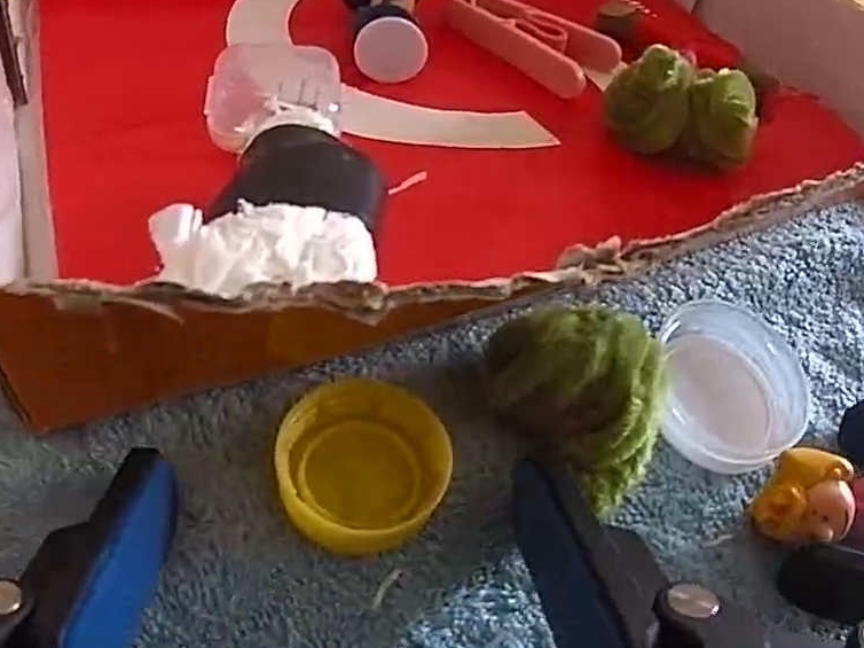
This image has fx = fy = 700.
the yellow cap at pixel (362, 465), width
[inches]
1.2 in.

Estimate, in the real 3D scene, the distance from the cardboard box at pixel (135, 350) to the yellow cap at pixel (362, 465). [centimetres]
4.6 cm.

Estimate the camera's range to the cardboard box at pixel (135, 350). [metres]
0.104 m.

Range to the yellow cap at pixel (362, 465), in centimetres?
12.4 cm.

